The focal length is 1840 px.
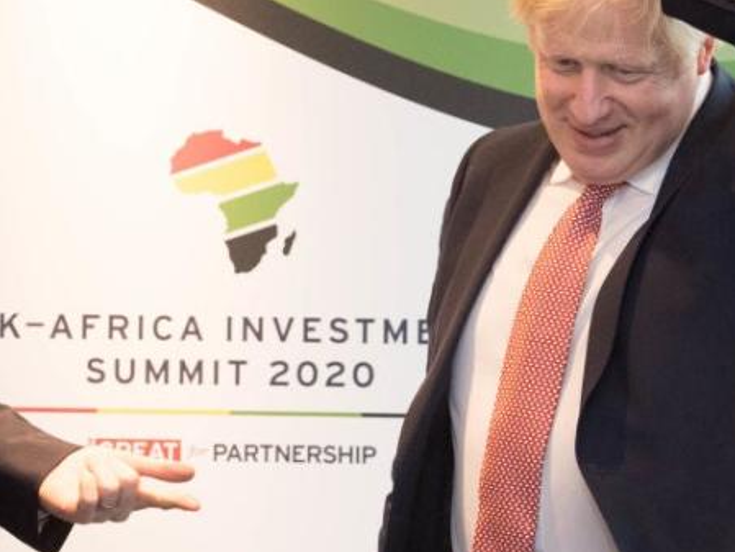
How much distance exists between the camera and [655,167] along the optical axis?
254 cm

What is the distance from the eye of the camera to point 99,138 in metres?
4.15

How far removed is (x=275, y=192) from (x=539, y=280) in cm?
172

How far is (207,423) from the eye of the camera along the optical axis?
13.7 ft

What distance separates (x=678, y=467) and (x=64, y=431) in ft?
6.87

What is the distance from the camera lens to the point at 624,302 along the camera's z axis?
2.43 meters

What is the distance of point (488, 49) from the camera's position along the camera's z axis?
4205mm

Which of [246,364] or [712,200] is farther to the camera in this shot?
[246,364]

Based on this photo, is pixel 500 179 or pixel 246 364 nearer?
pixel 500 179

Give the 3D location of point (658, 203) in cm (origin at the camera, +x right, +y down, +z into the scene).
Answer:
(38, -10, 245)

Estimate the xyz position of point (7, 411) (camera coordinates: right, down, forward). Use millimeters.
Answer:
(-525, 199, 2672)

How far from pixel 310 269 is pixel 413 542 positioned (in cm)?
163

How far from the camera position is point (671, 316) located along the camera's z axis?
2.39 m

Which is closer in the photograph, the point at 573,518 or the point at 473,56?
the point at 573,518

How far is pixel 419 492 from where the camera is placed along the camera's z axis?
2609 millimetres

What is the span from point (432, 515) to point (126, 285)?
169 cm

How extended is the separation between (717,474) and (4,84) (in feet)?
7.49

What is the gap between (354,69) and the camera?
4190 millimetres

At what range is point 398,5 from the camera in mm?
4189

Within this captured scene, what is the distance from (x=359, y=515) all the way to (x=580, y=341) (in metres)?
1.81

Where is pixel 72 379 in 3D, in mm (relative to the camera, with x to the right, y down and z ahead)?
(-667, 235, 4156)
